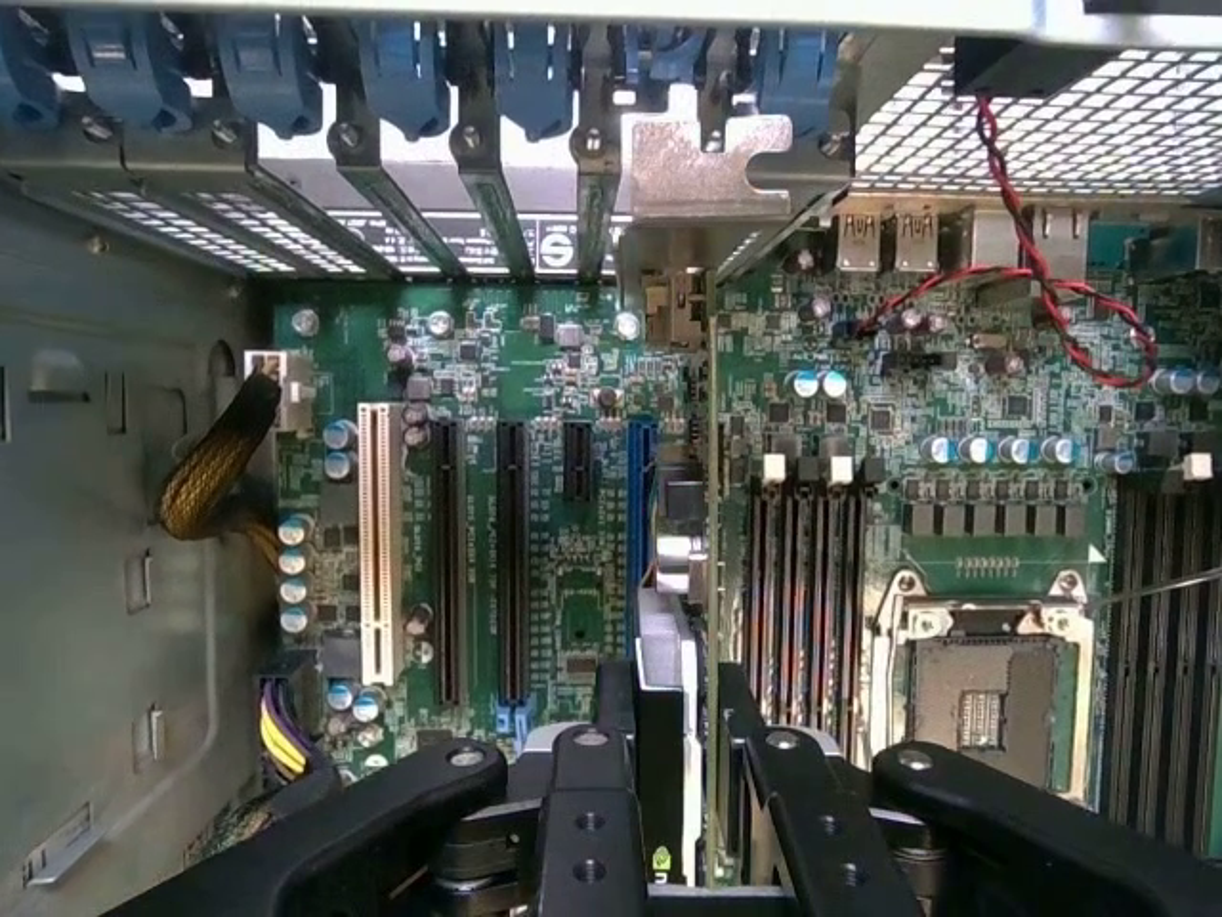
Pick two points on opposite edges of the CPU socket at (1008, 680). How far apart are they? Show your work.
Actual size ≈ 7.6 cm
Opposite edges: (872, 670), (1090, 686)
Apparent size = √((1090 − 872)² + (686 − 670)²) = 219 px
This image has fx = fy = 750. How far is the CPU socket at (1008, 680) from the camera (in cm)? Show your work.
Depth = focal length × actual size ÷ apparent size = 750 × 7.6 ÷ 219 = 26.0 cm
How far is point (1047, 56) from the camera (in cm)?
9.8
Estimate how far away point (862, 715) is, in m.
0.25
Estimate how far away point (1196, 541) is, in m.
0.25
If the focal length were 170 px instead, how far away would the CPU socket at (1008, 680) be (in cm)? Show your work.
Depth = focal length × actual size ÷ apparent size = 170 × 7.6 ÷ 219 = 5.9 cm
